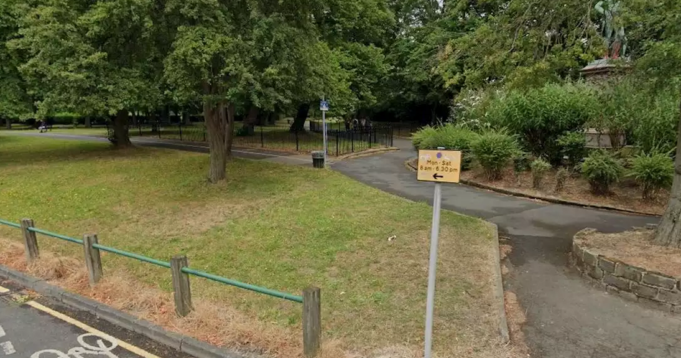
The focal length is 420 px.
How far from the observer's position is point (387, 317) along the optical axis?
495 centimetres

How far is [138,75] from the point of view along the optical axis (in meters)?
11.2

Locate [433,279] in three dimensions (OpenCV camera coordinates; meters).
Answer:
(0.82, 0.88, 3.76)

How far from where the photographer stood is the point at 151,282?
607 cm

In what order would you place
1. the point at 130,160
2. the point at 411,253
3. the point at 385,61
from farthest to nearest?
the point at 385,61
the point at 130,160
the point at 411,253

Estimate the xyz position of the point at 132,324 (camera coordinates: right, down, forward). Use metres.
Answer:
(-2.43, 1.70, 4.81)

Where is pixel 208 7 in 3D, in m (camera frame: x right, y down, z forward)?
(-3.07, -3.98, 9.74)

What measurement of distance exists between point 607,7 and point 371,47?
1959cm

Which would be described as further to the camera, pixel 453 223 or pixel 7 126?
pixel 7 126

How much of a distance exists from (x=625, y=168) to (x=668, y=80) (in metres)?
5.97

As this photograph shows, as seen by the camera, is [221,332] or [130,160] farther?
[130,160]

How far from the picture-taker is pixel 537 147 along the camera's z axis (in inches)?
557

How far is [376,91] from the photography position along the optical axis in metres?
32.1

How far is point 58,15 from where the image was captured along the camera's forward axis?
9772 millimetres

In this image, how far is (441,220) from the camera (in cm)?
930

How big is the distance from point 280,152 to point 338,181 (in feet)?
26.8

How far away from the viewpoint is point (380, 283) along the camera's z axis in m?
5.96

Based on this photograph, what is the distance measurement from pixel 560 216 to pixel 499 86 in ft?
12.2

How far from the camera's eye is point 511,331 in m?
4.91

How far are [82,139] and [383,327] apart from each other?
31.7m

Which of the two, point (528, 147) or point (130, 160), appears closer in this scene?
point (528, 147)

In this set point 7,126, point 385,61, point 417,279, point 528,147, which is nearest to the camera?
point 417,279

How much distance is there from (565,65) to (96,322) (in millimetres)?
7565
